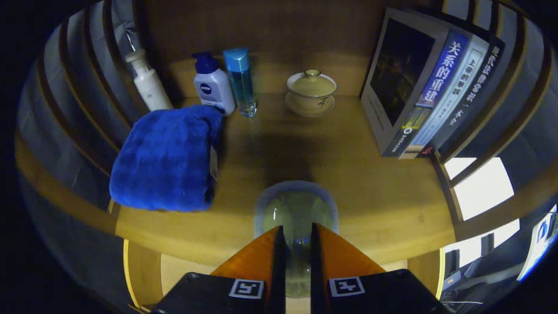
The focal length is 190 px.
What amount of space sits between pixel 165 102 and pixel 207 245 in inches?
11.76

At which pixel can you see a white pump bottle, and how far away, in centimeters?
[148,82], 26.1 centimeters

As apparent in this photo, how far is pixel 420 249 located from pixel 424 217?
0.052 metres

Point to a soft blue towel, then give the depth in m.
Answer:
[167, 158], 0.216 m

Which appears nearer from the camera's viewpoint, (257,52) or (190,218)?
(190,218)

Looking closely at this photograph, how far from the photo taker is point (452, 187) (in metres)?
0.187

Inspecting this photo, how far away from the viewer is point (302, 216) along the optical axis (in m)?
0.153

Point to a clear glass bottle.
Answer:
(296, 215)

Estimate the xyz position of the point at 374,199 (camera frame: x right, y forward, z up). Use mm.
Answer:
(119, 218, -63)

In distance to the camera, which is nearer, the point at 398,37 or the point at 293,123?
the point at 398,37

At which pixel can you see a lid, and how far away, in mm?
(310, 91), 282 mm

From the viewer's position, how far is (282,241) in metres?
0.123

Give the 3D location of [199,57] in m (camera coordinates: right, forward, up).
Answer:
(-0.132, 0.246, 0.176)

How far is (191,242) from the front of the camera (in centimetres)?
20.4

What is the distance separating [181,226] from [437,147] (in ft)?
1.280

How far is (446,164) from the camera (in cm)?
20.7

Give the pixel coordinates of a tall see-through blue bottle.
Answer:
(241, 82)

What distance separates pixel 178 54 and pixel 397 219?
0.492m

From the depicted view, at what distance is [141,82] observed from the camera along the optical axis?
0.250 metres

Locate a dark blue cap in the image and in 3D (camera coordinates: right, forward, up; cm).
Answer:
[205,64], at (-12.1, 25.4, 16.3)

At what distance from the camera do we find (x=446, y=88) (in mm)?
131

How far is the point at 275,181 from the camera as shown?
0.828 feet

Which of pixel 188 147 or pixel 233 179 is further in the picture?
pixel 233 179
